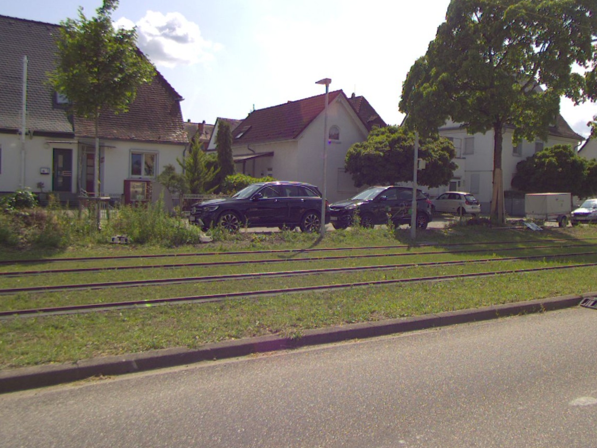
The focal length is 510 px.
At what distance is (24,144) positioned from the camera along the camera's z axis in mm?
24714

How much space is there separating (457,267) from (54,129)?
2139 cm

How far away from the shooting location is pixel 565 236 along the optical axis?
64.6ft

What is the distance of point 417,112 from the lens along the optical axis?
19.7 meters

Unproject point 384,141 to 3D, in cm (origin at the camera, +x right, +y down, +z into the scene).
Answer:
(504, -464, 2971)

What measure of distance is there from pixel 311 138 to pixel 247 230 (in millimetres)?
16642

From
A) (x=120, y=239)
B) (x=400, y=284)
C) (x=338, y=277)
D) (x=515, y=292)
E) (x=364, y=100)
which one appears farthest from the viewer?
(x=364, y=100)

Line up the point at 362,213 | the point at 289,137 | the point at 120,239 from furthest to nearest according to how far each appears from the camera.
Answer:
the point at 289,137 > the point at 362,213 > the point at 120,239

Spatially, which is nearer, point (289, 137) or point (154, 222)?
point (154, 222)

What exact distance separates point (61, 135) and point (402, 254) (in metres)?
19.5

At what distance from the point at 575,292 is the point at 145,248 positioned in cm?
939

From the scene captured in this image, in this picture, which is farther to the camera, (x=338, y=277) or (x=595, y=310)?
(x=338, y=277)

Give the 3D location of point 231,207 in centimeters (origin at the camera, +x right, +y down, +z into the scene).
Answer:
(-200, -47, 1542)

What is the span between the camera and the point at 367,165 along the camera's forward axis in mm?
29431

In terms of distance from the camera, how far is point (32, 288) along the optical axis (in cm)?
810

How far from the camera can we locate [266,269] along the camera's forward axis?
10.3 m

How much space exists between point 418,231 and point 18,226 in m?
12.2

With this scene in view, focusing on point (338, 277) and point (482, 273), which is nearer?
point (338, 277)

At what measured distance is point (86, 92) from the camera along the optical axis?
13270 mm

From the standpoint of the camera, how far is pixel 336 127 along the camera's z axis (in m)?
34.0

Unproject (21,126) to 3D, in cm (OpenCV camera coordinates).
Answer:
(-1285, -435, 2413)

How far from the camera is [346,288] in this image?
846cm

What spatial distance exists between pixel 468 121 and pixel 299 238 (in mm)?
11042
